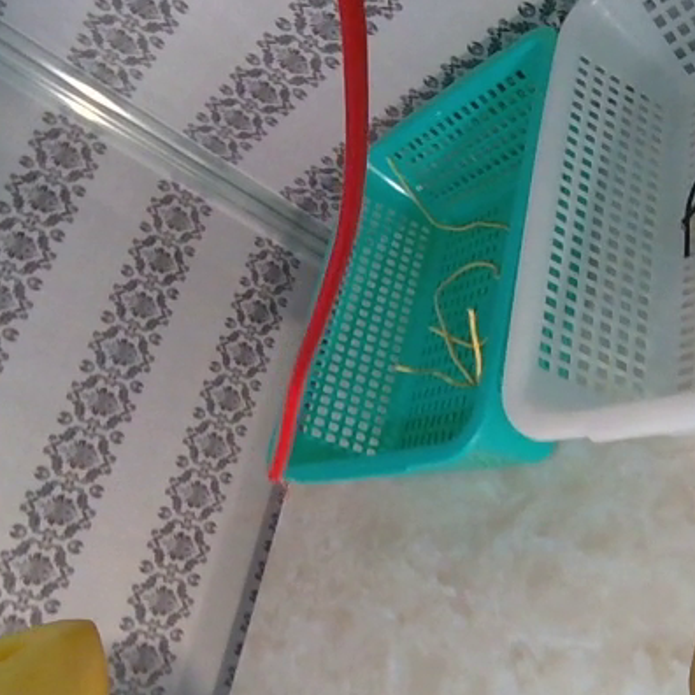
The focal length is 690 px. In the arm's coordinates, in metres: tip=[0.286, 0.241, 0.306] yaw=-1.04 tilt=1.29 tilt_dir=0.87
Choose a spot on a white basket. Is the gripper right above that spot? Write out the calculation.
White basket: pixel (606, 229)
Spot straight below the gripper: right of the image
Offset right in the image: about -0.052 m
Offset up in the image: about 0.334 m
Image right, in the arm's axes = (cos(yaw), sin(yaw)) = (cos(-1.04), sin(-1.04)) = (0.506, -0.862)
Image up, in the arm's axes = (-sin(yaw), cos(yaw)) = (0.862, 0.506)
Move = offset right * image right + offset up * image up = -0.052 * (0.506, -0.862) + 0.334 * (0.862, 0.506) = (0.262, 0.214) m
Goal = tip + move = (0.286, 0.241) + (0.262, 0.214) = (0.548, 0.455) m
Length of the move = sqrt(0.262^2 + 0.214^2) = 0.338 m
Lined up (within 0.02 m)? 0.338 >= 0.02, so no
